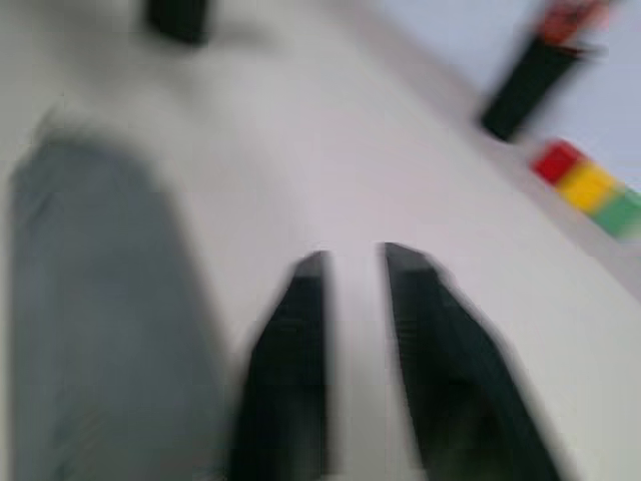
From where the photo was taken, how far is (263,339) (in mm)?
66

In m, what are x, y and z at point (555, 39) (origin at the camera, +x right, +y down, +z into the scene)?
(0.257, -0.217, 0.420)

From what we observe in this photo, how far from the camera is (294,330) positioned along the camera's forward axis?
0.224 feet

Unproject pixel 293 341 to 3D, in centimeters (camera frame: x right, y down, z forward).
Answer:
(-0.4, 1.7, 6.7)

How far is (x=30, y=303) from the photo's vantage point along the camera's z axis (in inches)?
5.47

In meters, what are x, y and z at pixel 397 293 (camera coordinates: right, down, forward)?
(0.016, 0.010, 0.079)

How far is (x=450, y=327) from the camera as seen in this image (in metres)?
0.07

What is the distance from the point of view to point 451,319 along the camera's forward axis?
69 millimetres

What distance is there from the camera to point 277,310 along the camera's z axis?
0.233 feet

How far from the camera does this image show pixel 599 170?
42.2 cm

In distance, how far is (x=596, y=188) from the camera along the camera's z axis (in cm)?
42.4

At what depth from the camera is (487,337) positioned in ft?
0.23
